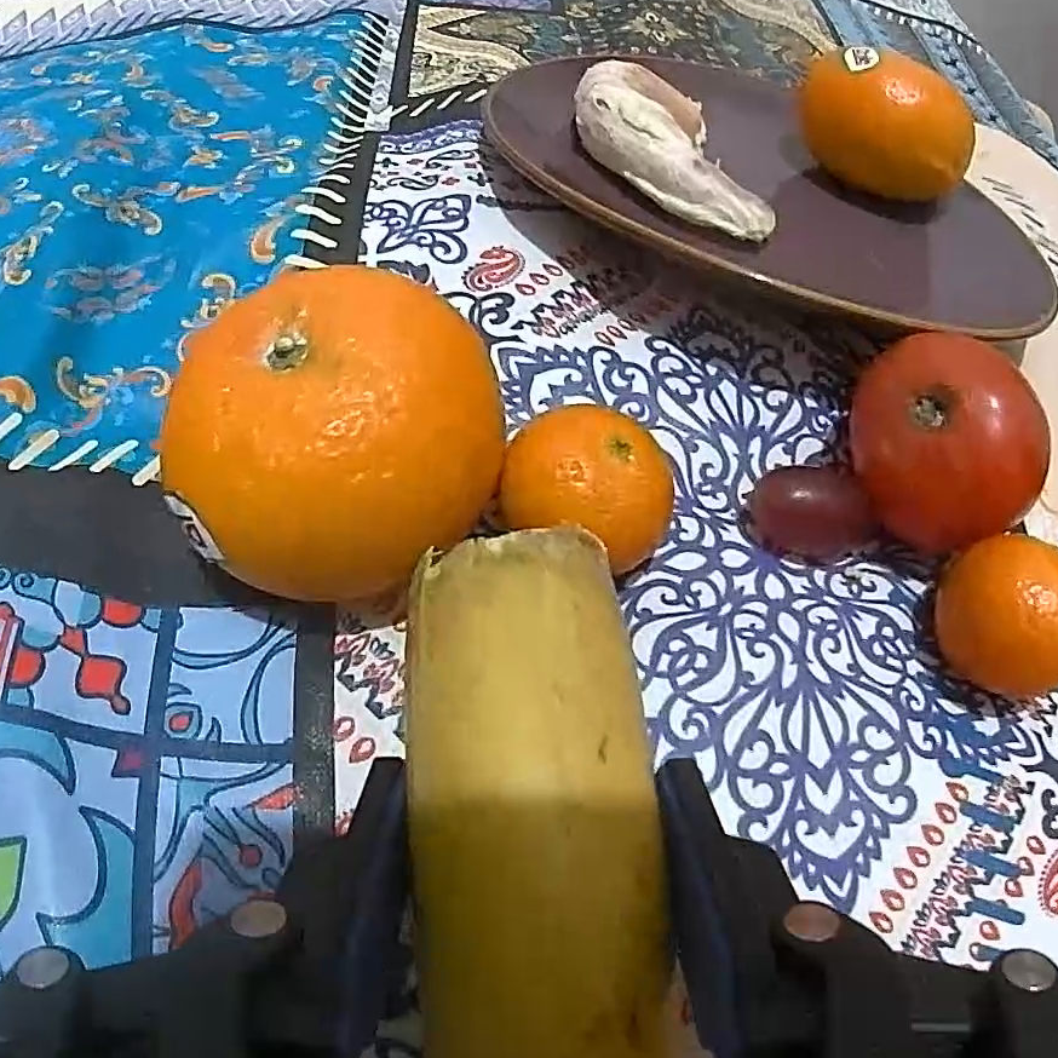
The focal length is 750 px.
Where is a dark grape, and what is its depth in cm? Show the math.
Location: (811, 510)
Edges: (810, 466), (816, 562)
Size in pixels = sqrt((816 - 810)**2 + (562 - 466)**2) = 96 px
Physical size ~ 2.0 cm
Depth = focal length * physical size / size in pixels = 750 * 2.0 / 96 = 15.6 cm
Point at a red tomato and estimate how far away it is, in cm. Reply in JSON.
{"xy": [950, 441], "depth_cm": 12.9}
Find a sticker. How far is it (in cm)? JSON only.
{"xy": [863, 61], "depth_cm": 18.8}
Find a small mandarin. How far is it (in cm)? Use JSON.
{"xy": [587, 483], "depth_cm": 12.8}
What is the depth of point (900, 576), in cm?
15.4
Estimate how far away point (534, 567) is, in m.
0.112
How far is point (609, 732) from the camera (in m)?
0.103
